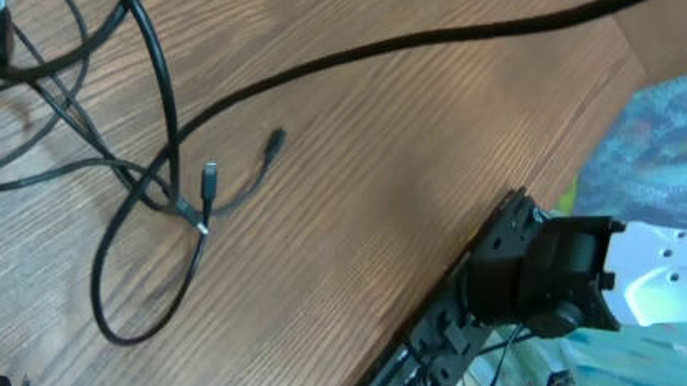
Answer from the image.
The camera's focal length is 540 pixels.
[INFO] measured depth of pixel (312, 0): 53.9 cm
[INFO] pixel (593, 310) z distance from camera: 40.5 cm
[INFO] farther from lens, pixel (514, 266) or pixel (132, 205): pixel (514, 266)
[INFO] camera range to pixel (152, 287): 38.6 cm
